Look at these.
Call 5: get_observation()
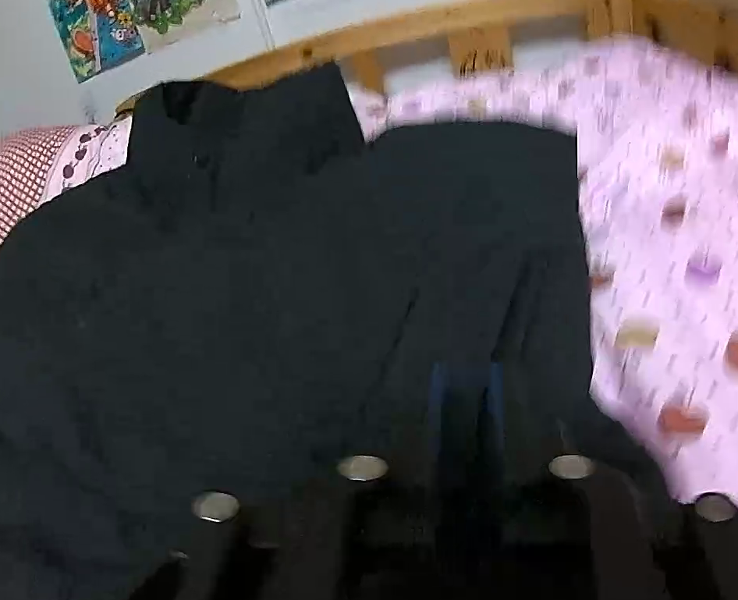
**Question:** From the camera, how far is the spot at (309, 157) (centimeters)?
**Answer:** 34.9 cm.

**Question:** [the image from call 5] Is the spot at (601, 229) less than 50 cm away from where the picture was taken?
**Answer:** Yes.

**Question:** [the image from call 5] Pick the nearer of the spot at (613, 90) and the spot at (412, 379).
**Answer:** The spot at (412, 379).

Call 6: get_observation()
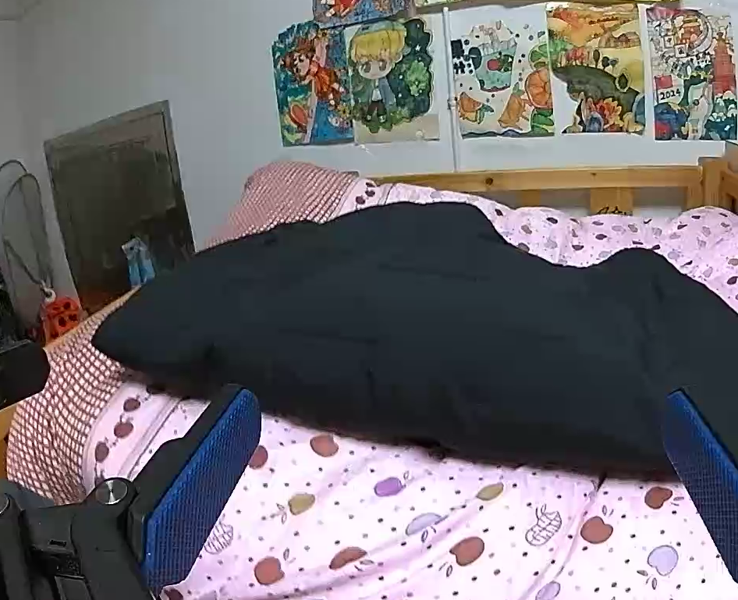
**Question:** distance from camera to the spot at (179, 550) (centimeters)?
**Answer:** 7.6 cm.

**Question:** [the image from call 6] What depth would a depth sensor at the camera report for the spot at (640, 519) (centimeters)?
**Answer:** 22.7 cm.

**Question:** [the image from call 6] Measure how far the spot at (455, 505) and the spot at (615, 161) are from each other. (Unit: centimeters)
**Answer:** 116.8 cm.

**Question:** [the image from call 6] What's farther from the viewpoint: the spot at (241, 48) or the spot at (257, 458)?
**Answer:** The spot at (241, 48).

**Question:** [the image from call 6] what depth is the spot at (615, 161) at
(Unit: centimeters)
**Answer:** 113.3 cm.

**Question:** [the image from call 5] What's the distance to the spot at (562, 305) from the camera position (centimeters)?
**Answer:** 18.8 cm.

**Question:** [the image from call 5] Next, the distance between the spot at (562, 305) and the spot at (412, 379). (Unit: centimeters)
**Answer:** 6.9 cm.

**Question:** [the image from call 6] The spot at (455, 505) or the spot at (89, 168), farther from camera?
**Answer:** The spot at (89, 168).

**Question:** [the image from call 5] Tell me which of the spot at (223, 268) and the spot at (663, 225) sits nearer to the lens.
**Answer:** The spot at (663, 225).

